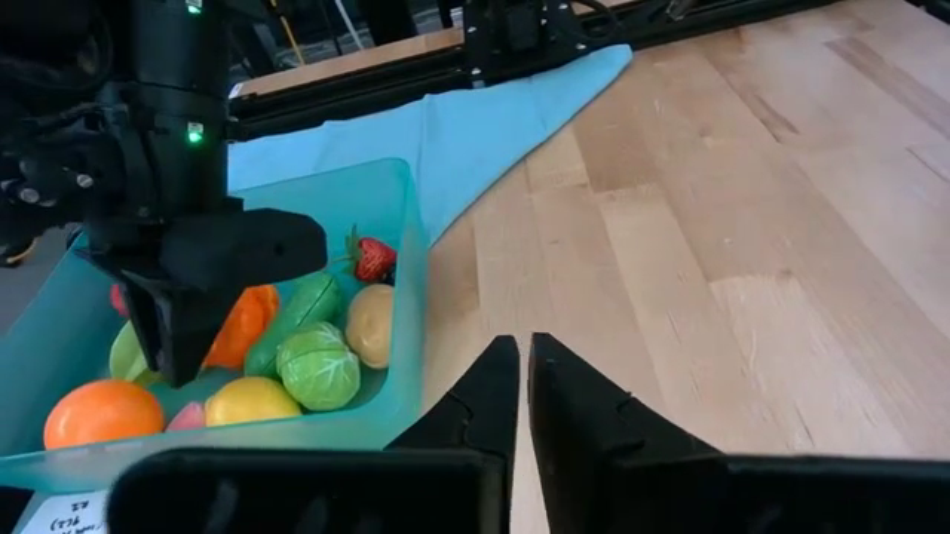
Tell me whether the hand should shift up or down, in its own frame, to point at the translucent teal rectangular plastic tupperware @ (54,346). down
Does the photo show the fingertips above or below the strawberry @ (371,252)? below
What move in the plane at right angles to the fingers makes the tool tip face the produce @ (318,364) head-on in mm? 98 to the left, then 81 down
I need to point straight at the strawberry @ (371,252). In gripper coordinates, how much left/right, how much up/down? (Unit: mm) 84 to the left, then 44 down
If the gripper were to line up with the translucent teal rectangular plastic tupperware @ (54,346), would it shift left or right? left
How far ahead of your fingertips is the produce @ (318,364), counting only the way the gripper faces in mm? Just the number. 131
